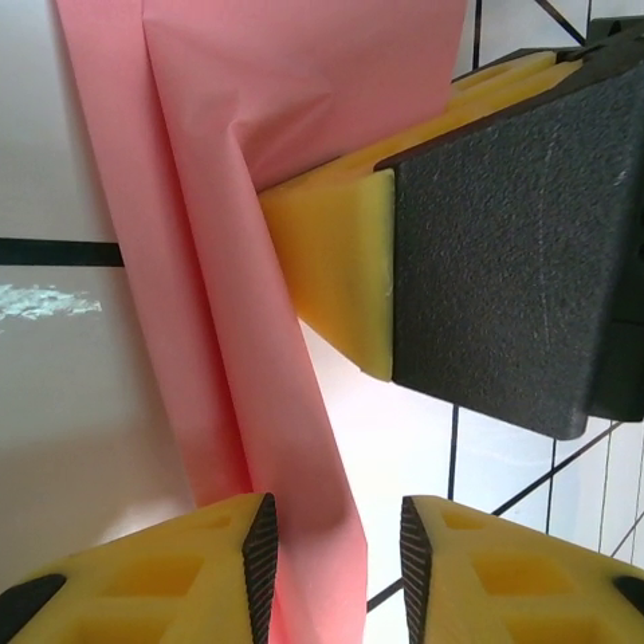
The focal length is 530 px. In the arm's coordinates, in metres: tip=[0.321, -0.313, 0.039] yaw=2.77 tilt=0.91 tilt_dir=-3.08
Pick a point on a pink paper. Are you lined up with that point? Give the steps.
Pink paper: pixel (213, 99)
Where the gripper would land if it went straight down: (327, 513)
Error right in the picture ≈ -0.010 m
Error up in the picture ≈ 0.072 m
Picture right, in the arm's axes = (cos(yaw), sin(yaw)) = (cos(2.77), sin(2.77)) = (-0.932, 0.363)
Picture up, in the arm's axes = (-sin(yaw), cos(yaw)) = (-0.363, -0.932)
Move = error right × picture right + error up × picture up = -0.010 × (-0.932, 0.363) + 0.072 × (-0.363, -0.932) = (-0.017, -0.071) m
Target = tip + move = (0.321, -0.313) + (-0.017, -0.071) = (0.304, -0.384) m
Distance to move = √((-0.017)² + (-0.071)²) = 0.073 m
Lined up (within 0.02 m)? 0.073 ≥ 0.02, so no
